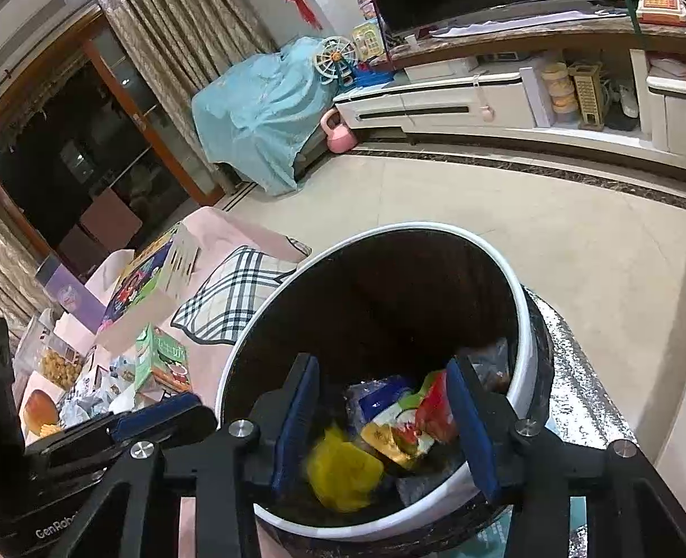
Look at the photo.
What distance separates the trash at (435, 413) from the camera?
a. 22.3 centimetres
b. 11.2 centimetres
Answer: a
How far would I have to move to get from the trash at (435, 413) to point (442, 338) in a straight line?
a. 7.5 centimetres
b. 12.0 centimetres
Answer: a
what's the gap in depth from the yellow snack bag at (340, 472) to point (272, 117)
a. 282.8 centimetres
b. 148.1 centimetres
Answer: b
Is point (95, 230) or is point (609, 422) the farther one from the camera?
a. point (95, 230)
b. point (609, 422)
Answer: a
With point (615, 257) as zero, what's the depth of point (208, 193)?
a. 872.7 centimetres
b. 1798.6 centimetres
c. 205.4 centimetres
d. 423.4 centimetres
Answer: c
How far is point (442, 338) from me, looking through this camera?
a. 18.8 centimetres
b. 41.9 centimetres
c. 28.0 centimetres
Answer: c
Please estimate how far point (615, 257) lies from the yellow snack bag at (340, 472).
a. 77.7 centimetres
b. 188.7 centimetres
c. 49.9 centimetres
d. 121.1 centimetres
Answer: a
